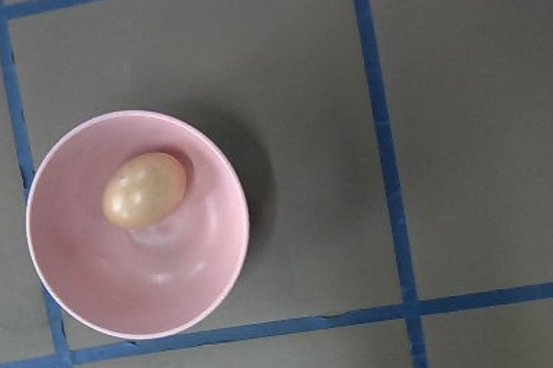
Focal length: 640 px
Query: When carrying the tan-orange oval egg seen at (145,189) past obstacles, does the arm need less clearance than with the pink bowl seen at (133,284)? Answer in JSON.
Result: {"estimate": "yes"}
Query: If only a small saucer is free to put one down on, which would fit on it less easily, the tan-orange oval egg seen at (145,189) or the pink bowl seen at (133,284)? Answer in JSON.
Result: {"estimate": "the pink bowl"}
